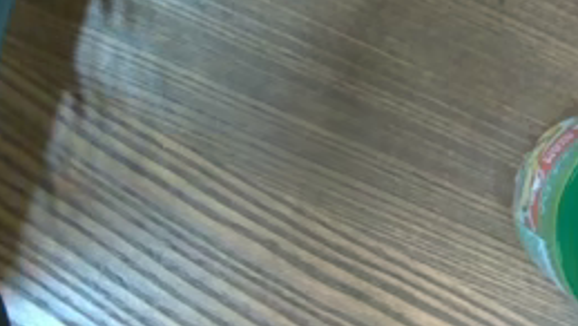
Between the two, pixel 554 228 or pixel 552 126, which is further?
pixel 552 126

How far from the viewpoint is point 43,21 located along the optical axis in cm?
28.0

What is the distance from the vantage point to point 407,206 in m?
0.274

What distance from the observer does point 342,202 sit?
27.6 cm

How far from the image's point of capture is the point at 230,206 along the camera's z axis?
0.280 meters

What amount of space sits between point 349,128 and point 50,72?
4.49 inches

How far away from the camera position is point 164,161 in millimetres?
281

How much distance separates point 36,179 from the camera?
286 mm

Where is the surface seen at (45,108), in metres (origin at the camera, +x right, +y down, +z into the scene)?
(-0.090, -0.021, 0.283)

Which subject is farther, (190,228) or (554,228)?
(190,228)

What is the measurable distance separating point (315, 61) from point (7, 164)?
0.397 ft

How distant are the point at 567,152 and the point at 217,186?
12.9cm

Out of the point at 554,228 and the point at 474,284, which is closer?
the point at 554,228

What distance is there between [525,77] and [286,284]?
4.70 inches

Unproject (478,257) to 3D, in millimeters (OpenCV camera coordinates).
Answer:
(72, 36, 274)

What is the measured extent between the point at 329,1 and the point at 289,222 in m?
0.085

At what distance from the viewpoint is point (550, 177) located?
221 mm

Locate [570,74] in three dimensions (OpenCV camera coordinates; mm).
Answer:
(107, -33, 264)

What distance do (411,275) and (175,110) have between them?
10.8 centimetres

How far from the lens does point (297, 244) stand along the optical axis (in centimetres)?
27.9

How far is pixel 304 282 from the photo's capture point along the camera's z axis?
0.280 m
